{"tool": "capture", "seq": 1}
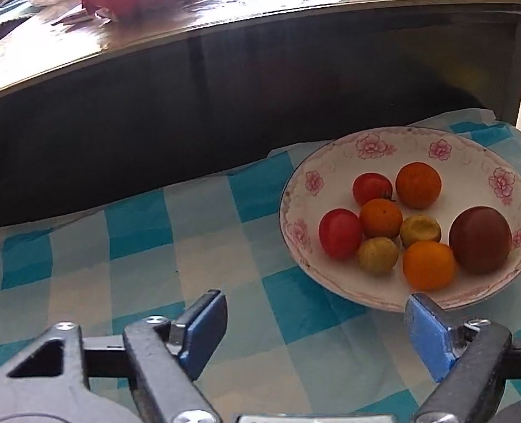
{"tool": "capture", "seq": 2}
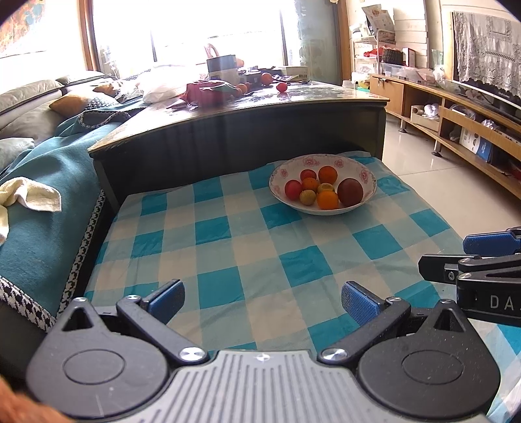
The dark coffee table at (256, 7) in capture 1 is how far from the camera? 28.7 centimetres
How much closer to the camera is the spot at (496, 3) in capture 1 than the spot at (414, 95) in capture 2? 91.6 centimetres
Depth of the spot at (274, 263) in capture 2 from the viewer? 30.3 centimetres
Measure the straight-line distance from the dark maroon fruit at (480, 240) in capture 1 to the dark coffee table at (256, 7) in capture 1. 23.0 centimetres
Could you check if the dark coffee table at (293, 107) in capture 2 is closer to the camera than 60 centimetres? yep
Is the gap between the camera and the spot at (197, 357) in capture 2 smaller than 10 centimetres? yep
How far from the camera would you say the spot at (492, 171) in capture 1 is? 27.5 centimetres
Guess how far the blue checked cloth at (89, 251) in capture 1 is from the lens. 31.6 centimetres
